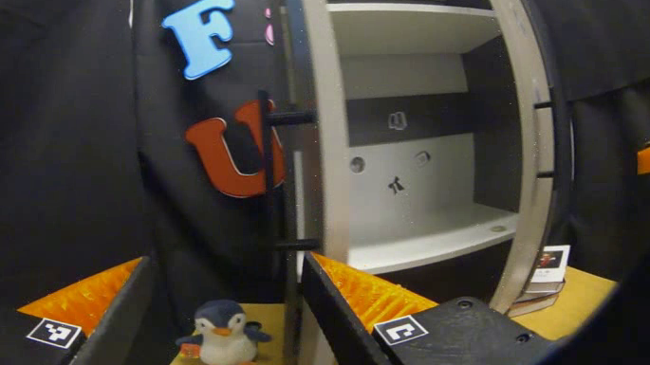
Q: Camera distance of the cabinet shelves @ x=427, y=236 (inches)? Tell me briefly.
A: The cabinet shelves @ x=427, y=236 sits 22.7 inches from the camera.
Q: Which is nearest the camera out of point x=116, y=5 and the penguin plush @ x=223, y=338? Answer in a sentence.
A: Checking point x=116, y=5 against the penguin plush @ x=223, y=338, the one with less depth is the penguin plush @ x=223, y=338.
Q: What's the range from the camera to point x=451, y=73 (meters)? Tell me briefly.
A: Along the camera's viewing axis, point x=451, y=73 is 0.691 meters out.
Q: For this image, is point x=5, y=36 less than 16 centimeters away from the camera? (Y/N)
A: N.
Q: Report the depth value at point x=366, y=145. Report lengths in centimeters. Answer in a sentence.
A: Seen from the camera, point x=366, y=145 lies at a depth of 68.1 centimeters.
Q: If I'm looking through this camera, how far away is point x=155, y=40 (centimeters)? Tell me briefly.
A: The distance between the lens and point x=155, y=40 is 80.1 centimeters.
